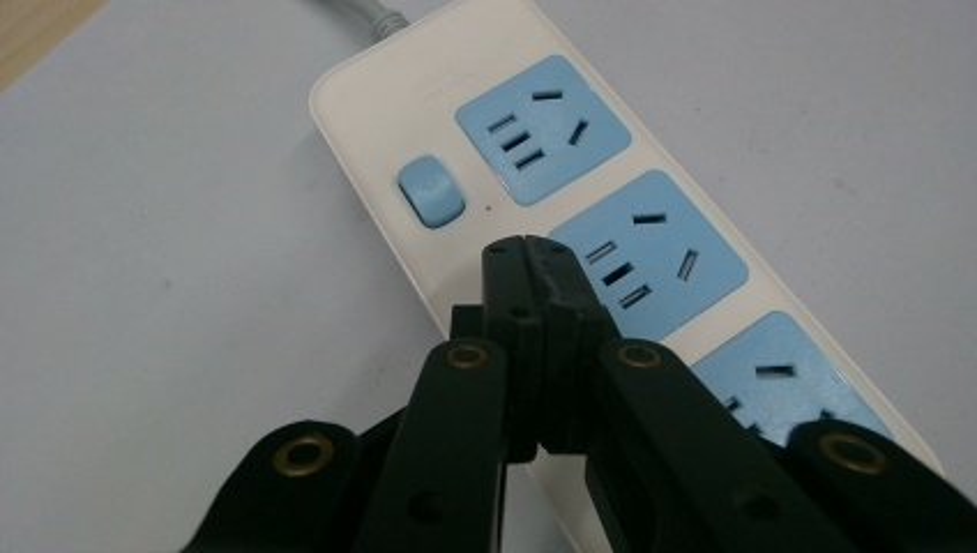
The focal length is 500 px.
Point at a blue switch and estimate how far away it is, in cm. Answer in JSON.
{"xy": [429, 192], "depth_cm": 12.3}
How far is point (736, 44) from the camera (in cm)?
17.3
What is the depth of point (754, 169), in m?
0.16
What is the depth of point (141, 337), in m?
0.15
